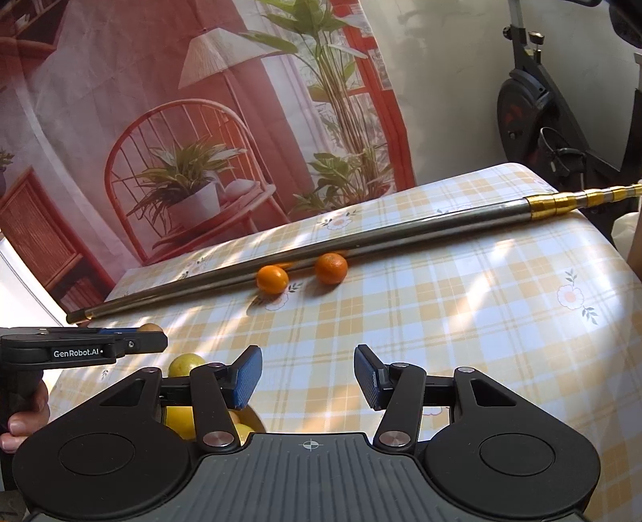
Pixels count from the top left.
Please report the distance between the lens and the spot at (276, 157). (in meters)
Approximately 0.775 meters.
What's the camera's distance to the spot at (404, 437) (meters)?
Approximately 0.058 meters.
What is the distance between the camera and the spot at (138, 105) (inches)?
It's 21.3 inches away.
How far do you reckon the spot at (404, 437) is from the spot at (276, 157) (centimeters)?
Straight line: 81.6 centimeters.
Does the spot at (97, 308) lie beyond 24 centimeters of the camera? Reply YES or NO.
YES
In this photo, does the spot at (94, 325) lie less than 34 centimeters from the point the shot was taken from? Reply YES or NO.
NO
